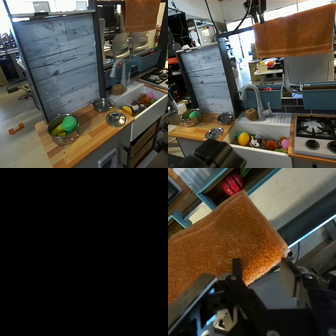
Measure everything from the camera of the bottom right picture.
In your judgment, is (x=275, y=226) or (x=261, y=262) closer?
(x=261, y=262)

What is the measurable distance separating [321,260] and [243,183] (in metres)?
1.336

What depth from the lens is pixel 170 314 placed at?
83 millimetres

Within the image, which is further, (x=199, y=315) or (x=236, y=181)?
(x=236, y=181)

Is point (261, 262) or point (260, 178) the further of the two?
point (260, 178)

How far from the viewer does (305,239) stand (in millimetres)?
1614

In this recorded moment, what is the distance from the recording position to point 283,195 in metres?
1.306

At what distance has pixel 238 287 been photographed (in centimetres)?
11.3

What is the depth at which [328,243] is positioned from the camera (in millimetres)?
1590

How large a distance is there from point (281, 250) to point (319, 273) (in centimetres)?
168.3

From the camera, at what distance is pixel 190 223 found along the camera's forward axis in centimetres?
56.0

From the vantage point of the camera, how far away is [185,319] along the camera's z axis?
0.081 meters

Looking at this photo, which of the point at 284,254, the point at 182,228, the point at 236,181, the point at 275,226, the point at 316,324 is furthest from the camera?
the point at 275,226

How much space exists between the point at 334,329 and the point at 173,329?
0.070 meters

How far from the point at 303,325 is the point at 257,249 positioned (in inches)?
3.80

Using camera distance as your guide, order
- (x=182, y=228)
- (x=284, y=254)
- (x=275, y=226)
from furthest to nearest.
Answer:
1. (x=275, y=226)
2. (x=182, y=228)
3. (x=284, y=254)

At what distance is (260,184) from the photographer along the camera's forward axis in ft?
1.553

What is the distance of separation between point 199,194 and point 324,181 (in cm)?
117.7

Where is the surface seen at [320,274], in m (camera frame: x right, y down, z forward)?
(0.662, 0.218, 1.732)

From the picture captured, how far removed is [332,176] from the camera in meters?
1.324

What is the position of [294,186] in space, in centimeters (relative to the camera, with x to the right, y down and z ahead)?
(30.5, -48.3, 129.1)

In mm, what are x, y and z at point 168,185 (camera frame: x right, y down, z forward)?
(-269, -215, 528)
